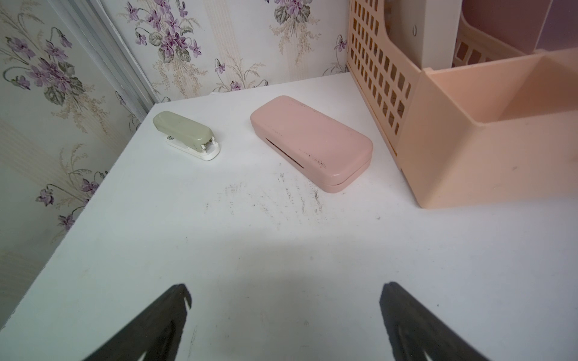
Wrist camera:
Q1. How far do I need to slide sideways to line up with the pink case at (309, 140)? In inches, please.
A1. 1.1 in to the right

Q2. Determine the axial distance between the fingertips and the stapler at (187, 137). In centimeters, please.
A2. 19.2 cm

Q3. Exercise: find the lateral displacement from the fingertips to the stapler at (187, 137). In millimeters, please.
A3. 126 mm to the left

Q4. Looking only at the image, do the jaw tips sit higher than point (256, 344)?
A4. yes

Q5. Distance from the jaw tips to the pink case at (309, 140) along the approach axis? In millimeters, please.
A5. 159 mm

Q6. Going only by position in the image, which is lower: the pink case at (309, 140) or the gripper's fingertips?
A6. the gripper's fingertips

